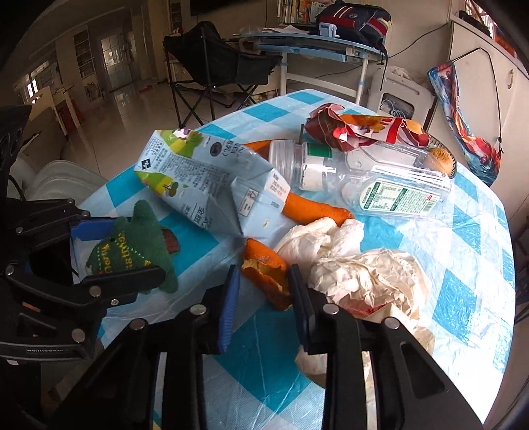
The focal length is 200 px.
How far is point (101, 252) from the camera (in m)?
0.095
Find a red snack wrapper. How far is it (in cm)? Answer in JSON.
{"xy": [347, 132], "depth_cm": 11.3}
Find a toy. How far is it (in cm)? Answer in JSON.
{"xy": [129, 248], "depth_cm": 10.1}
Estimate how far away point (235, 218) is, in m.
0.112
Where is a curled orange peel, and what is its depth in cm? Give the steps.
Pixel: (268, 275)
Endpoints: (255, 285), (283, 258)
Size in pixels = √((283 − 255)² + (285 − 258)²) = 39 px
Actual size ≈ 2.3 cm
Distance from the camera = focal length × actual size ÷ size in pixels = 200 × 2.3 ÷ 39 = 11.8 cm
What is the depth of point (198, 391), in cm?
4.0
